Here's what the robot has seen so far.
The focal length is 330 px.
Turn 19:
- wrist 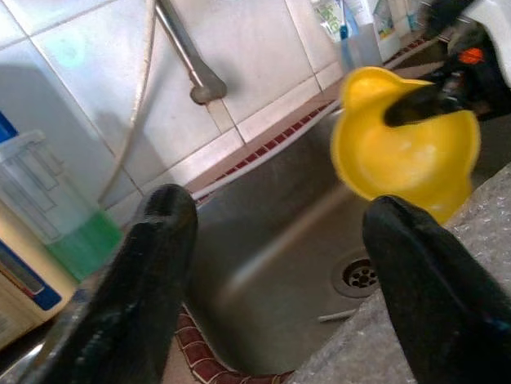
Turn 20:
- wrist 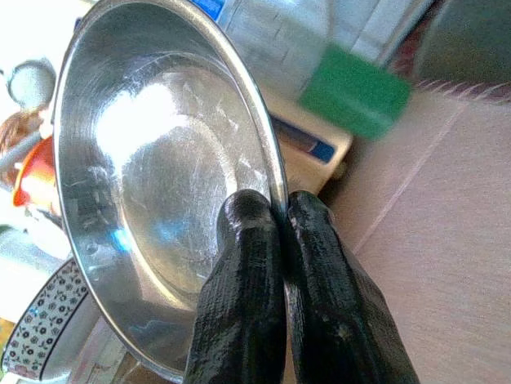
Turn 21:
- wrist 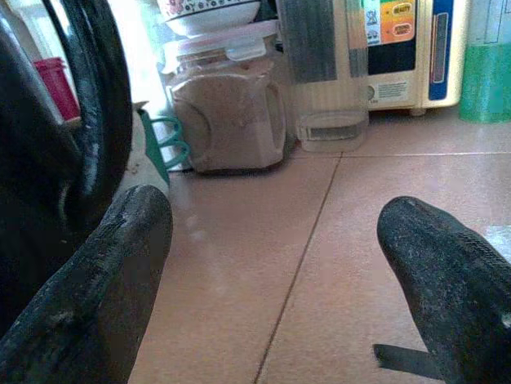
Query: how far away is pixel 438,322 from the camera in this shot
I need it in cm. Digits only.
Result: 7.4
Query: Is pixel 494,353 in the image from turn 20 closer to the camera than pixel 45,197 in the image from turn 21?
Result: Yes
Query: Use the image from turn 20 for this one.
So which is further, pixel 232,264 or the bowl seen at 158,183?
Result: bowl seen at 158,183
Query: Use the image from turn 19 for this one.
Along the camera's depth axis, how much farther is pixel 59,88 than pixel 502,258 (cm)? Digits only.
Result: 28.6
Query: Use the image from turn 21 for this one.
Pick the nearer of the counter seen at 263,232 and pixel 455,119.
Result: counter seen at 263,232
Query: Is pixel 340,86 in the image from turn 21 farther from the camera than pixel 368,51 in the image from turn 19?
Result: No
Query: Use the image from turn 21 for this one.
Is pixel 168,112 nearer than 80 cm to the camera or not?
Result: Yes
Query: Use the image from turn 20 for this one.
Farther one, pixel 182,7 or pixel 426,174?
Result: pixel 426,174
